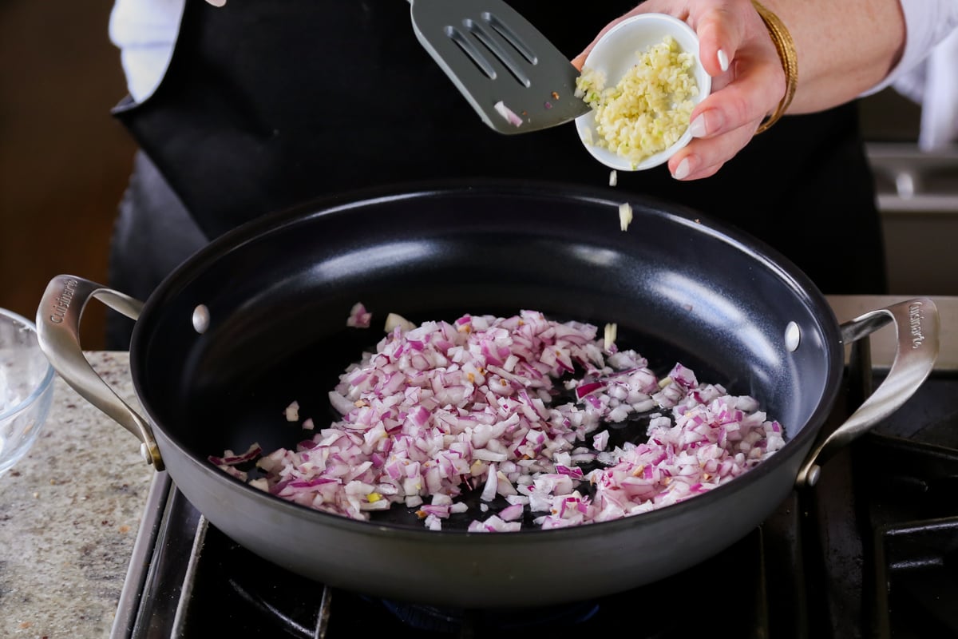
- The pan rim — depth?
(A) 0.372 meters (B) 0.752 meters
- (B) 0.752 meters
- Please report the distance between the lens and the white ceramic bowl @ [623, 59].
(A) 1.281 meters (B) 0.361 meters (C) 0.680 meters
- (C) 0.680 meters
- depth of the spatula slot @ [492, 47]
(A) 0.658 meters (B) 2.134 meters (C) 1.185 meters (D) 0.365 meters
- (A) 0.658 meters
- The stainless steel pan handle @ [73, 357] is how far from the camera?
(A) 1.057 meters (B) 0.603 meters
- (B) 0.603 meters
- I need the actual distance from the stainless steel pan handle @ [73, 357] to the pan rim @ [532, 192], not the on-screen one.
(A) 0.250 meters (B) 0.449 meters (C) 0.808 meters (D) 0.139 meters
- (A) 0.250 meters
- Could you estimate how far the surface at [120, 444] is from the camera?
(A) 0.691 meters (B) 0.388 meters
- (A) 0.691 meters
